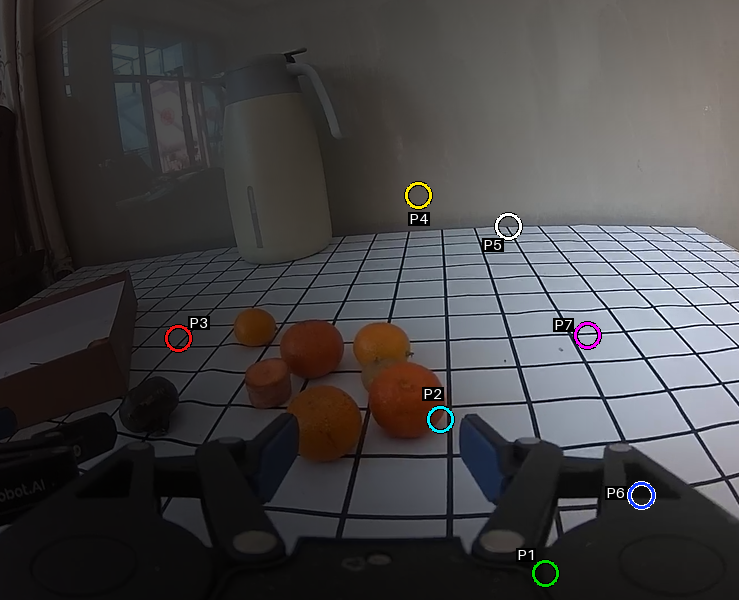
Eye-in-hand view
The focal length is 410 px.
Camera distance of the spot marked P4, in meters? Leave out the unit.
0.604
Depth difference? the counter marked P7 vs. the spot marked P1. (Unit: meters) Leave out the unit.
0.238
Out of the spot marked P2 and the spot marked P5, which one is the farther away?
spot marked P5
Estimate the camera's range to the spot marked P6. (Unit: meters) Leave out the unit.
0.067
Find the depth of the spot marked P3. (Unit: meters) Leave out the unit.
0.365
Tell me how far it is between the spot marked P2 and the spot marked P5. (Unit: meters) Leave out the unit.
0.446
